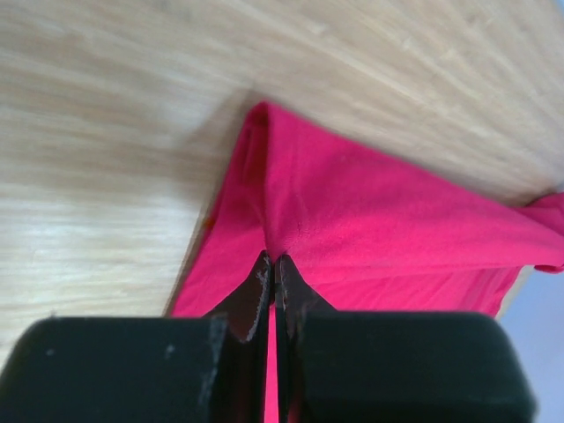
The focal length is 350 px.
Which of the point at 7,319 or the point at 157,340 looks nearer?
the point at 157,340

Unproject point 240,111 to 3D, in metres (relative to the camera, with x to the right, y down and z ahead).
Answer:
(-0.020, -0.047, 0.161)

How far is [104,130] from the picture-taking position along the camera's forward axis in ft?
0.434

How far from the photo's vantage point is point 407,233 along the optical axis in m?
0.262

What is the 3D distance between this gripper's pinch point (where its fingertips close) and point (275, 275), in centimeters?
3.3

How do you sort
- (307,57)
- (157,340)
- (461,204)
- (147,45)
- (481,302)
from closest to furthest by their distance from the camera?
1. (157,340)
2. (147,45)
3. (307,57)
4. (461,204)
5. (481,302)

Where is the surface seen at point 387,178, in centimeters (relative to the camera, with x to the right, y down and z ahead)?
(7.3, -2.4, 24.0)

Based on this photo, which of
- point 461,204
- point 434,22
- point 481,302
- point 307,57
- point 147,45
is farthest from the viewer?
point 481,302

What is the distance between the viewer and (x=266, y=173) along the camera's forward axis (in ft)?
0.575

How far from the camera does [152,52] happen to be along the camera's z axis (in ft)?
0.422

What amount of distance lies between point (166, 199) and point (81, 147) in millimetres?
42

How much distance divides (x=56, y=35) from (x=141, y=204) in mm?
70

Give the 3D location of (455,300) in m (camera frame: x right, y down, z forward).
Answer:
(0.232, 0.118, 0.463)

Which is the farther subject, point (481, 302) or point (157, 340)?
point (481, 302)

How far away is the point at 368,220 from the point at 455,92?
0.379 feet

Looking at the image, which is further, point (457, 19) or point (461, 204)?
point (461, 204)

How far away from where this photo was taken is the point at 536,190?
0.457m

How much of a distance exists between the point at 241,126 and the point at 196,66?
3.4 cm

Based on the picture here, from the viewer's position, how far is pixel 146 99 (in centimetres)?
13.5

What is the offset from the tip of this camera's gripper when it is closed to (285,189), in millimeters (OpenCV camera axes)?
(5, -31, 38)

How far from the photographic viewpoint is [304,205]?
198 mm

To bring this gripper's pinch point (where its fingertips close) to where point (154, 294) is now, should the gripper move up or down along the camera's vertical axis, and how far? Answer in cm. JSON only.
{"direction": "down", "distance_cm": 2.5}

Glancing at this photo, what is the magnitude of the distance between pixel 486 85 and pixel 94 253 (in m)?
0.293

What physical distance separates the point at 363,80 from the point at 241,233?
0.110 metres

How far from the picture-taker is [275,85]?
16.4 centimetres

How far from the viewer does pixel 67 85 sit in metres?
0.119

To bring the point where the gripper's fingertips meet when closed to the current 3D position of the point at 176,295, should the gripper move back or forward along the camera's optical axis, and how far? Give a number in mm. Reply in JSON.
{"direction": "forward", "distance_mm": 42}
